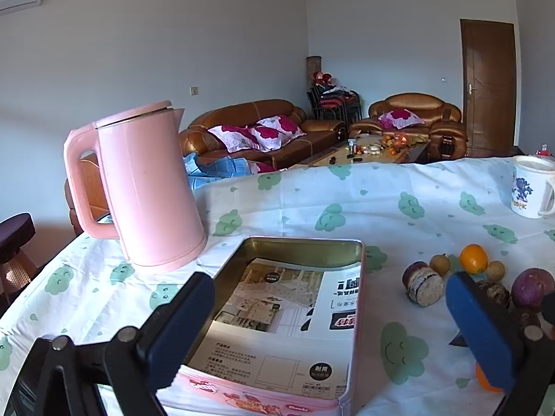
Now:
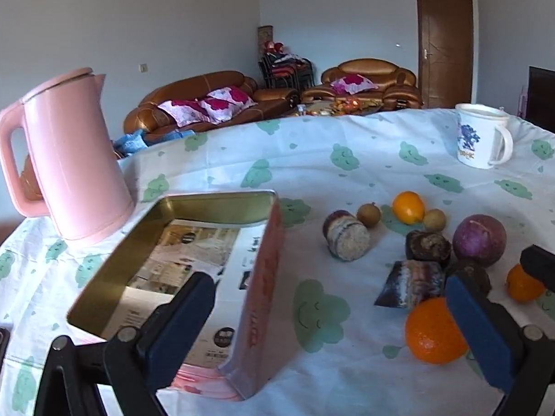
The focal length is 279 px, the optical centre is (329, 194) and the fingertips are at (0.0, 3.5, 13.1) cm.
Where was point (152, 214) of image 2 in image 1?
[238, 252]
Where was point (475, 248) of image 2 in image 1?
[531, 297]
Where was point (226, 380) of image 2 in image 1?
[339, 409]
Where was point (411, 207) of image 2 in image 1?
[476, 258]
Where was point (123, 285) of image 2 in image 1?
[211, 319]
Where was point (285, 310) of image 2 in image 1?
[373, 348]
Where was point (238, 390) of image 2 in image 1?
out of view
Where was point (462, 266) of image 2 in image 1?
[520, 313]
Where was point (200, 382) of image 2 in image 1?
[311, 411]
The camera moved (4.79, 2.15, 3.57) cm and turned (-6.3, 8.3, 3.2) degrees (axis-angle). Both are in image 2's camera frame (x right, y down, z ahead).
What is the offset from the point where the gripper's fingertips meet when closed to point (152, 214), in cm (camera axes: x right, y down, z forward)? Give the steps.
Match in image 1: (238, 252)
Lens distortion: too large to triangulate
Estimated depth ~ 26.5 cm
Right of the camera ~ -19.6 cm
Down from the camera ~ 2.2 cm
Offset = (right, down, depth) - fingertips = (-19.6, 2.2, 26.5) - (0.0, 3.5, 13.1) = (-19.6, -1.3, 13.4) cm
If I closed now, would that point be between the fingertips? no
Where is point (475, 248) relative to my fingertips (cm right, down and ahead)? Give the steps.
Match in image 1: (531, 297)
Lens distortion: too large to triangulate
Estimated depth ~ 20.8 cm
Right of the camera ~ 12.3 cm
Down from the camera ~ 4.5 cm
Offset = (right, down, depth) - fingertips = (12.3, 4.5, 20.8) - (0.0, 3.5, 13.1) = (12.3, 1.0, 7.7) cm
If I closed now, would that point be between the fingertips? no
